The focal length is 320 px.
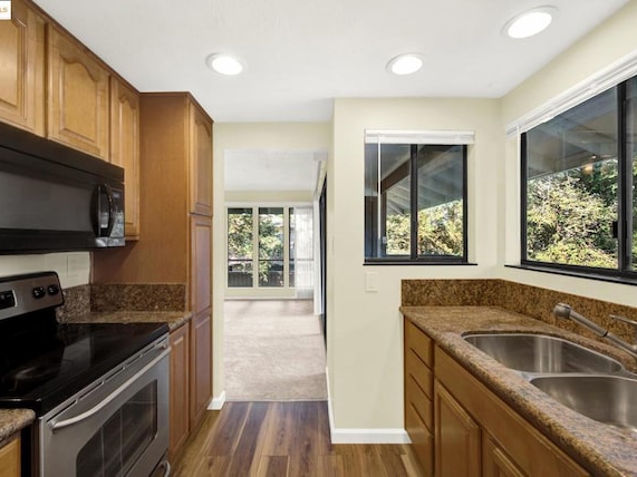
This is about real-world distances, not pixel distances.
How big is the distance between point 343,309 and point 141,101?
1.94 metres

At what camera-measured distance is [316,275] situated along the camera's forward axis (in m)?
6.18

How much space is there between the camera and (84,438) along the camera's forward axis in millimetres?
1113

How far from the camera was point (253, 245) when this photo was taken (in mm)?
7139

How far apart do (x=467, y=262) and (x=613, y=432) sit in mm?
1613

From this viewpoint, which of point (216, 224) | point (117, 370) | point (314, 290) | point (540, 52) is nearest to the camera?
point (117, 370)

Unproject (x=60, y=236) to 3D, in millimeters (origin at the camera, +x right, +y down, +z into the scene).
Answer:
(-1094, -7, 1332)

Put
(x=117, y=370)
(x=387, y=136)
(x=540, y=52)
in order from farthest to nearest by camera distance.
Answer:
(x=387, y=136)
(x=540, y=52)
(x=117, y=370)

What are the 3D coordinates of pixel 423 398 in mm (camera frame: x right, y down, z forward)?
(596, 913, 1853)

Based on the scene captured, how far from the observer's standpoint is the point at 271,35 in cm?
152

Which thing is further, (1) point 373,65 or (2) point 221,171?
(2) point 221,171

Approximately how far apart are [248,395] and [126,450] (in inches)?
61.4

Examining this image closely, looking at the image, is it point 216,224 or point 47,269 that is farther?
point 216,224

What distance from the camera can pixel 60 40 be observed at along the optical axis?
4.78 feet

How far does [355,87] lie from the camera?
6.74 feet

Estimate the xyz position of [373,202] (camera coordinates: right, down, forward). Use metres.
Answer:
(0.41, -0.27, 2.43)

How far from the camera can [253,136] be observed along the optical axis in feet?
8.72

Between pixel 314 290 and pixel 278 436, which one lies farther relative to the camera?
pixel 314 290

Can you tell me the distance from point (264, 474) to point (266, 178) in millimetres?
4465

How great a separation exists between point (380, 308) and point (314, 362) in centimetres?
176

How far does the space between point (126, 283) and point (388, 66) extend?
6.94ft

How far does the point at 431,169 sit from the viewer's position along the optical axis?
8.13 feet

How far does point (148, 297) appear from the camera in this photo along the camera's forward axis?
2090mm
